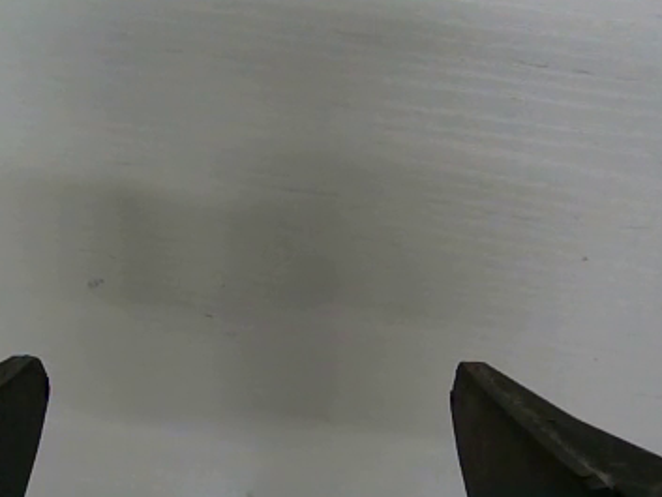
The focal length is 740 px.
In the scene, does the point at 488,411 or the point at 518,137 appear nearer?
the point at 488,411

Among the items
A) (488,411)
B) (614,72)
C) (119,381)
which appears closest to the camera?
(488,411)

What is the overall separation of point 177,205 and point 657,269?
5.70 inches

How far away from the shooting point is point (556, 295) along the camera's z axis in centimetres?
23.2

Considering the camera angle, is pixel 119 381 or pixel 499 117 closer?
pixel 499 117

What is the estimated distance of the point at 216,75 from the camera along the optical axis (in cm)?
20.3

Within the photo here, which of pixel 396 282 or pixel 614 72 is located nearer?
pixel 614 72

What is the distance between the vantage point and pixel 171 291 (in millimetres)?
237

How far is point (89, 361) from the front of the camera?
25.2 cm

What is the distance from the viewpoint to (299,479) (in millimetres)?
274

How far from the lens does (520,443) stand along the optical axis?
0.110 metres

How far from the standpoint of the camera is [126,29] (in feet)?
0.649

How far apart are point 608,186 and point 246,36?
10.9cm

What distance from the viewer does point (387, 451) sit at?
0.265m

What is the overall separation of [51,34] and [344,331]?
0.125m

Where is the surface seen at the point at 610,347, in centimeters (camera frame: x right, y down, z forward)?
(8.9, 3.2, 24.0)

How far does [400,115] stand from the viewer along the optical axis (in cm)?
20.7

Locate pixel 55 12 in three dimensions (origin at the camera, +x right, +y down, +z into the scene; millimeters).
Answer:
(-74, -64, 196)

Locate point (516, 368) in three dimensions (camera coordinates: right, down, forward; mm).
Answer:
(61, 40, 245)

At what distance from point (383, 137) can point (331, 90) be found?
0.020m

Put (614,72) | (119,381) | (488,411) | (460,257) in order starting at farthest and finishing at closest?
1. (119,381)
2. (460,257)
3. (614,72)
4. (488,411)

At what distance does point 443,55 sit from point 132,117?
0.288 ft

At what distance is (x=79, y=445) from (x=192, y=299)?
8.5 cm
